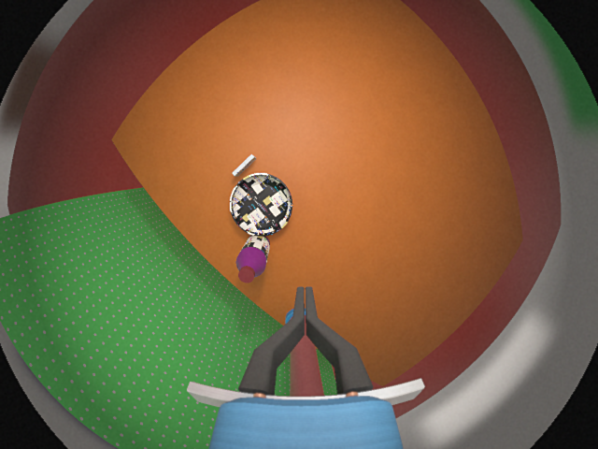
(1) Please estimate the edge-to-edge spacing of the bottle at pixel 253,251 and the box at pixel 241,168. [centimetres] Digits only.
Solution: 15
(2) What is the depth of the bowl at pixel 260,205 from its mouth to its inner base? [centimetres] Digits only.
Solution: 3
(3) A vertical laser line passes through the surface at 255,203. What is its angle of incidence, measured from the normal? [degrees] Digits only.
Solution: 0
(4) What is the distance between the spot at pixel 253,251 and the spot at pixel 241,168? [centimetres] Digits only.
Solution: 19
